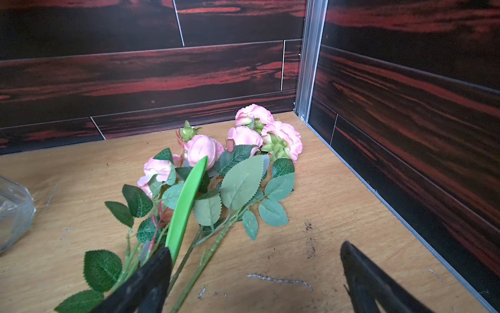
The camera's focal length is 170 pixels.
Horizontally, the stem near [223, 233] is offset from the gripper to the left.
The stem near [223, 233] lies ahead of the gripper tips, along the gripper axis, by 3 in.
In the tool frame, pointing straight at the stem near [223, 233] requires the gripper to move down.
